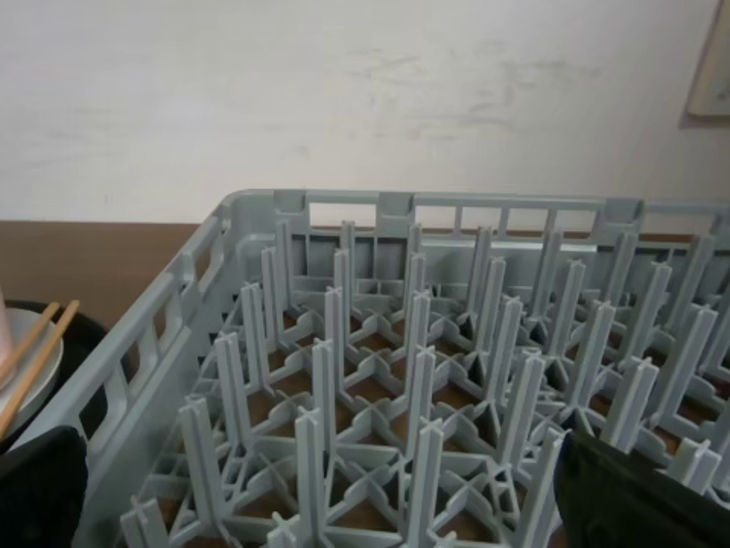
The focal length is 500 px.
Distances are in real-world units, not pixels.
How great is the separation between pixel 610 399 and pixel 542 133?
0.330m

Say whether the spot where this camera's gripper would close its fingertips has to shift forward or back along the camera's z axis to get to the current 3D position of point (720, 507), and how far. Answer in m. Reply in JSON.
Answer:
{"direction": "back", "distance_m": 0.025}

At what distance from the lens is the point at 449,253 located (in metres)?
0.457

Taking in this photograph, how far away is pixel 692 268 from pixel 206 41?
51.8 centimetres

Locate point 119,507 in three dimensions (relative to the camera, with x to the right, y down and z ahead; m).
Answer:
(-0.122, 0.116, 0.233)

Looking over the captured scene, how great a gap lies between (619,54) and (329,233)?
36.1cm

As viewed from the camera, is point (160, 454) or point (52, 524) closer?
point (52, 524)

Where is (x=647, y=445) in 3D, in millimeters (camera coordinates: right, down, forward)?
(166, 101, 307)

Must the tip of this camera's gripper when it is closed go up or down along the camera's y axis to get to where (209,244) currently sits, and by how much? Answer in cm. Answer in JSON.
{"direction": "up", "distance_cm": 5.7}

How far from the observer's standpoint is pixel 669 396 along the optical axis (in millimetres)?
334

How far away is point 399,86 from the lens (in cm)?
55.3

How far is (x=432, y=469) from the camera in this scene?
0.716 feet

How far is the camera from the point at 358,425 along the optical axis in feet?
1.006

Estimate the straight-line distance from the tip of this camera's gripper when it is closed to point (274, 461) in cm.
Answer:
21.1

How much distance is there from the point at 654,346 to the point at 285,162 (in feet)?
1.380

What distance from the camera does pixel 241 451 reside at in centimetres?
28.6

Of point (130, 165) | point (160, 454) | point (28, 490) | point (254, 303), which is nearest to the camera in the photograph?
point (28, 490)

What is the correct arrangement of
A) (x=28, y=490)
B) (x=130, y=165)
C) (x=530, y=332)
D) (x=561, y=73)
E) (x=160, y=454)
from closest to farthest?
(x=28, y=490) < (x=160, y=454) < (x=530, y=332) < (x=561, y=73) < (x=130, y=165)

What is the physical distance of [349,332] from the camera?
39.6 cm

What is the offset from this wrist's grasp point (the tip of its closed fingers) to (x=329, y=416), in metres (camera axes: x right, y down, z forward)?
(-0.012, 0.047, 0.190)

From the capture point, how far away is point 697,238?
1.403ft

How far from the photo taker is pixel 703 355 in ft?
1.249

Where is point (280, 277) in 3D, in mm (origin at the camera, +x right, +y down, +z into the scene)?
(-76, 3, 435)

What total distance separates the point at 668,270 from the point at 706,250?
0.091 m

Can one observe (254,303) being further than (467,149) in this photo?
No

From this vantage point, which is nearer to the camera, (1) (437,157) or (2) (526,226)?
(1) (437,157)

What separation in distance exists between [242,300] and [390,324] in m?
0.140
